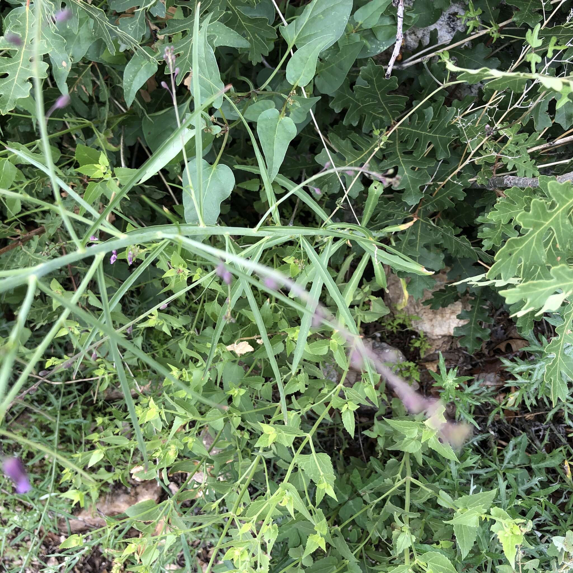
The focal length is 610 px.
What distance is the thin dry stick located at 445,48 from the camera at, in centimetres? 53.5 centimetres.
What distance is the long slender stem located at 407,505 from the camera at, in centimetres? 51.4 centimetres.
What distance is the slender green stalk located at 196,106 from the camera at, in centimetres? 38.2 centimetres.
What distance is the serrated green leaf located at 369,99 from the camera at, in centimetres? 54.5 centimetres.
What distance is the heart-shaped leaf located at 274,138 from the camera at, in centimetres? 43.5 centimetres.
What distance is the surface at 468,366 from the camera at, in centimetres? 69.8 centimetres.
